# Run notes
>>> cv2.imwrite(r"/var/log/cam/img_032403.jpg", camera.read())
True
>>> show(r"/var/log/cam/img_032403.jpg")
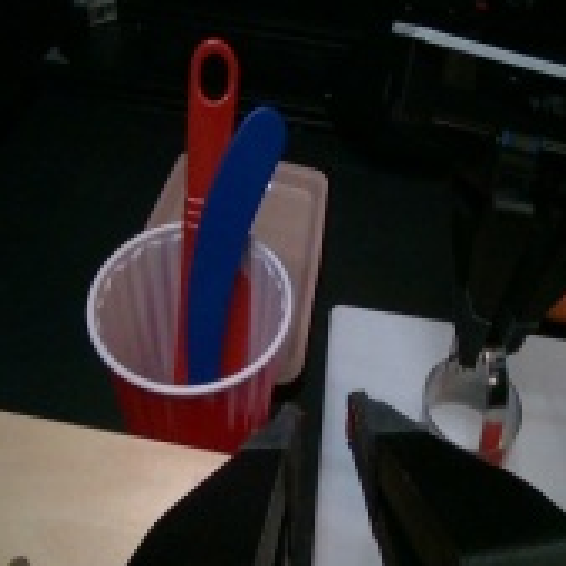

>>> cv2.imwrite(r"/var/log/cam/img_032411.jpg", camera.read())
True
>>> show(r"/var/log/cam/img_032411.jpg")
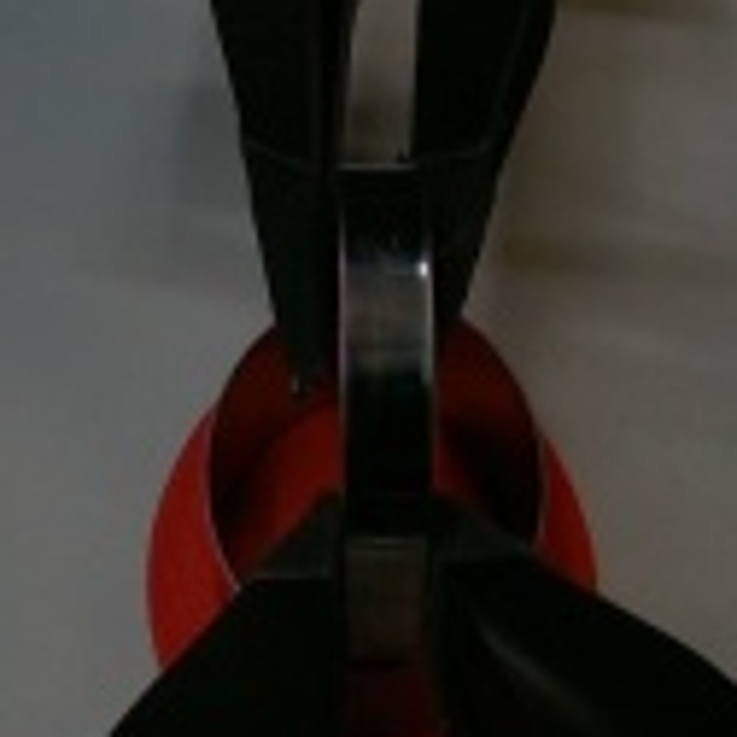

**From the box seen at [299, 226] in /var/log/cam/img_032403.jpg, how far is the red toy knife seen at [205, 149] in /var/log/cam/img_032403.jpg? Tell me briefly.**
Best guess: 189 millimeters.

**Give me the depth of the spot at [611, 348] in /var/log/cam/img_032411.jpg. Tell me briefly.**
162 millimeters.

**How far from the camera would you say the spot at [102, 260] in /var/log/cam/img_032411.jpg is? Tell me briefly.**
It's 162 millimeters away.

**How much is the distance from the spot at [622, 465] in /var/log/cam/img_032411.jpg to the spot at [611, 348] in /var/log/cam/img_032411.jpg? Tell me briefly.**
I'd say 17 millimeters.

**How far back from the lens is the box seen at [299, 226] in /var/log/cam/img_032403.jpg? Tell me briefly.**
Depth: 464 millimeters.

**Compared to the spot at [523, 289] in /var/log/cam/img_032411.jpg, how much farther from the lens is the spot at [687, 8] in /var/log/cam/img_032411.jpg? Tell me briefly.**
Close to 29 millimeters.

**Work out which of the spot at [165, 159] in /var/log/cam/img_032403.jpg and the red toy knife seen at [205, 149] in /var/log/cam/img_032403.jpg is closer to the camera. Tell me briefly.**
The red toy knife seen at [205, 149] in /var/log/cam/img_032403.jpg.

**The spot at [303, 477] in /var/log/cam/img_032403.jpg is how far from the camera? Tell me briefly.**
Roughly 316 millimeters from the viewpoint.

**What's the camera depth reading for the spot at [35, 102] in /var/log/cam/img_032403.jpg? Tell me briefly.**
About 577 millimeters from the camera.

